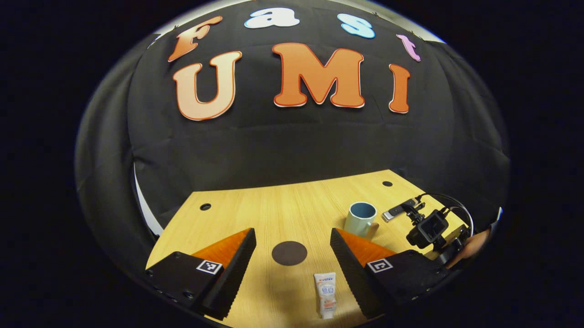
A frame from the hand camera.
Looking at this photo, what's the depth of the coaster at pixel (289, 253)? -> around 344 millimeters
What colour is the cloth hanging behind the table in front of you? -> The cloth is black.
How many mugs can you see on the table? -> One mug
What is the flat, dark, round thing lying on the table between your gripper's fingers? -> A coaster
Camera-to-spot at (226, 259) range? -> around 75 millimeters
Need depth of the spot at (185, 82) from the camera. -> around 389 millimeters
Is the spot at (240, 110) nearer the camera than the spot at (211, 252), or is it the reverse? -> the spot at (211, 252)
